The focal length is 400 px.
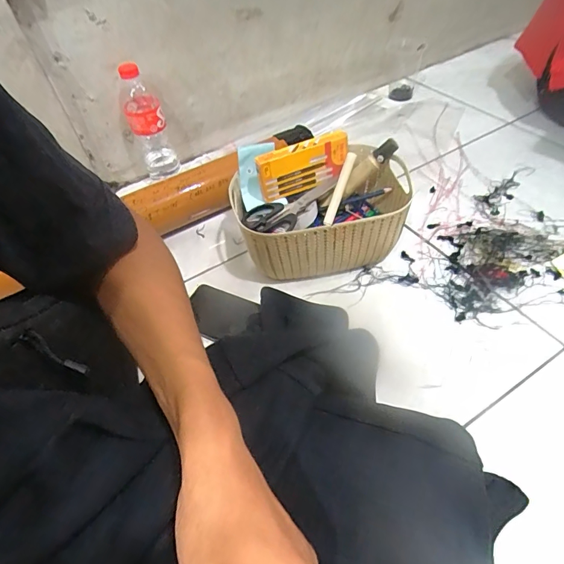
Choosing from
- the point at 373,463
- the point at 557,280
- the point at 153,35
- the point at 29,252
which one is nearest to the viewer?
the point at 29,252

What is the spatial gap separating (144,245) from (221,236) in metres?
0.369

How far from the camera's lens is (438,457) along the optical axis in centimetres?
32.0

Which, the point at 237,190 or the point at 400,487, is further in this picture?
the point at 237,190

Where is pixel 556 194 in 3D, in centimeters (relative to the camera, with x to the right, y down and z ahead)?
(47.5, -15.2, 68.8)

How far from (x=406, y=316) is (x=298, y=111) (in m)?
0.605

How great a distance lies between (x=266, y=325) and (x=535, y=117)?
80.6 cm

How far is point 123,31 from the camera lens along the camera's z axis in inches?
26.08

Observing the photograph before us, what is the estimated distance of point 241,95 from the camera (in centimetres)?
82.8

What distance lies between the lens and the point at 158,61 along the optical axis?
0.724 meters

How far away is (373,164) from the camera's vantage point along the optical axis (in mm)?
606

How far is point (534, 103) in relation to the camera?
0.905 meters

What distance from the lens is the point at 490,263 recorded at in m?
0.589

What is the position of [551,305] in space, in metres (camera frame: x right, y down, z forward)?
(0.369, 0.033, 0.546)

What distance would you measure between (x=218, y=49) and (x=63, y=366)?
691 millimetres

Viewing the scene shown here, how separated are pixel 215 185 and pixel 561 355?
561mm

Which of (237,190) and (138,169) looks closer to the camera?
(237,190)

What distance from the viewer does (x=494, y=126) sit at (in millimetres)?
876

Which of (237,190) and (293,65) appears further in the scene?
(293,65)

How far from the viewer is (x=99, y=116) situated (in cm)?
70.8

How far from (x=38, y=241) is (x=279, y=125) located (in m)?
0.723

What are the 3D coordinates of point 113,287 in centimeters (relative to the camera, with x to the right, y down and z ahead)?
(-13.2, 0.4, 31.3)

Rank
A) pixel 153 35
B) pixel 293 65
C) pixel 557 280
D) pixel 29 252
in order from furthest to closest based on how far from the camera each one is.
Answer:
pixel 293 65 → pixel 153 35 → pixel 557 280 → pixel 29 252
